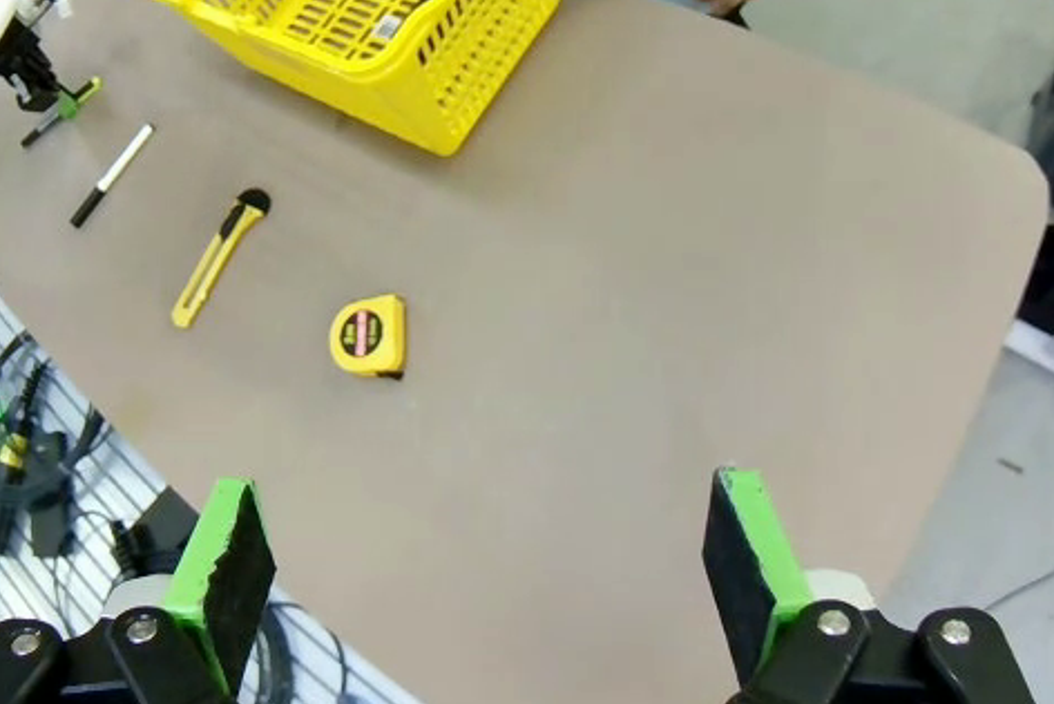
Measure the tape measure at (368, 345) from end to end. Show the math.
True span ≈ 5.8 cm
Opposite edges: (368, 300), (368, 374)
Span in pixels = 374 − 300 = 74 px
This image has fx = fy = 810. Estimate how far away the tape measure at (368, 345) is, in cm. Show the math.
Depth = focal length × true span / span in pixels = 810 × 5.8 / 74 = 63.5 cm
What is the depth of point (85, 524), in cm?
80.8
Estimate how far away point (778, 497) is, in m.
0.517
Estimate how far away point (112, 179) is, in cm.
79.4
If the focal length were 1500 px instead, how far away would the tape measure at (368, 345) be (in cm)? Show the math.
Depth = focal length × true span / span in pixels = 1500 × 5.8 / 74 = 117.6 cm
